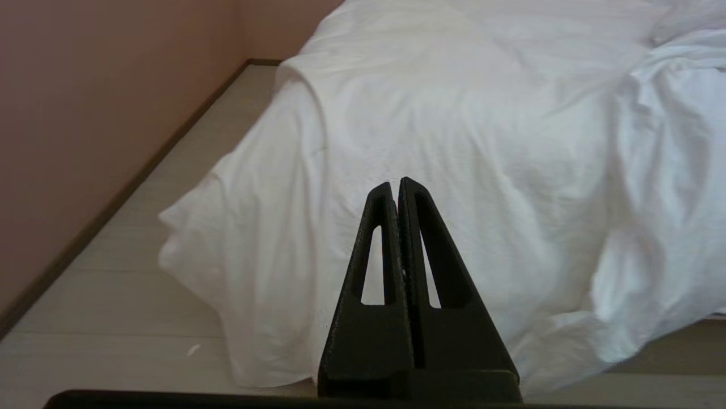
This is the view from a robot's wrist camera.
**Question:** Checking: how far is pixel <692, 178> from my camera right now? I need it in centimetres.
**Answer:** Approx. 38.5 centimetres

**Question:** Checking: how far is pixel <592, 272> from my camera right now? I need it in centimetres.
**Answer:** Approx. 47.9 centimetres

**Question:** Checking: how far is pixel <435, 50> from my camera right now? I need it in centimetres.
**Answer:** Approx. 66.4 centimetres

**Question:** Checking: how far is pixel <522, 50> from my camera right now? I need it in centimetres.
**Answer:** Approx. 71.7 centimetres

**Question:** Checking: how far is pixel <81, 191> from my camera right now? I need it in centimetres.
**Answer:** Approx. 111.5 centimetres

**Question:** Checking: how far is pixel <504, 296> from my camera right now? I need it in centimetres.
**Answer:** Approx. 46.9 centimetres

